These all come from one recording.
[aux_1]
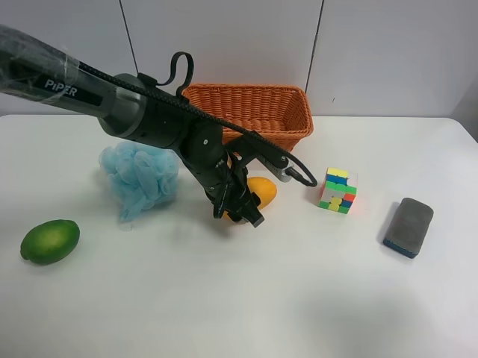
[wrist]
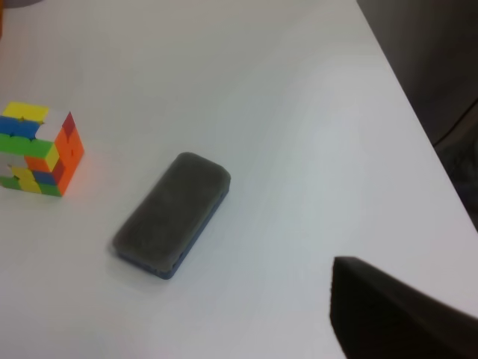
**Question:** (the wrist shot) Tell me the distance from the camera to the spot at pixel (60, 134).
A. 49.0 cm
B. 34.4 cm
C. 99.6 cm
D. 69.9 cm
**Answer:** B

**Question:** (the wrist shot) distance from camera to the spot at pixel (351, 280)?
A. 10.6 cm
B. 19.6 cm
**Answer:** A

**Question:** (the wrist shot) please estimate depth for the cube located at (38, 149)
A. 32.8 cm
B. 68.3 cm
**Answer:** A

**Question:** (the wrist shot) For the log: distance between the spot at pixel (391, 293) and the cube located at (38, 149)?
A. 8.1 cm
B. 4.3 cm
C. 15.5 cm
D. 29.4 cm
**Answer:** D

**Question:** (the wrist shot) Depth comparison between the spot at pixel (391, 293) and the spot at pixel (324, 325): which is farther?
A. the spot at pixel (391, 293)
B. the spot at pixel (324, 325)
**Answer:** B

